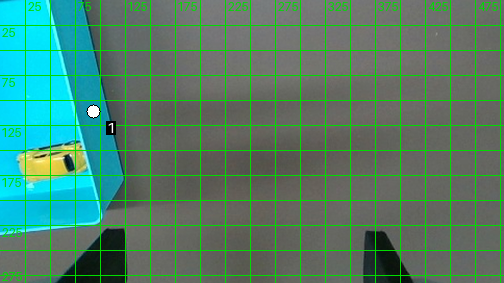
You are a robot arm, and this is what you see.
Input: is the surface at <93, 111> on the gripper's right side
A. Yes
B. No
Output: B.
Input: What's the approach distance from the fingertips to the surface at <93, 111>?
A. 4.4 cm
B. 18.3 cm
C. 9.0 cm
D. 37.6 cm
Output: D.
